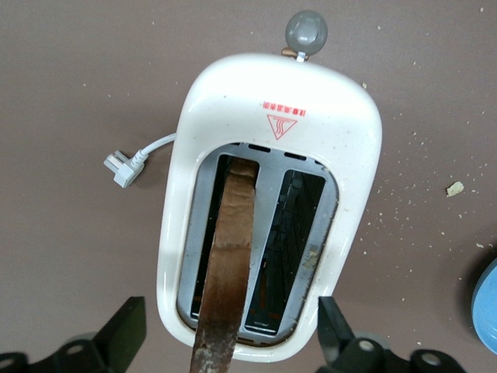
The separation between the fingertips and the toast slice measures 40mm.
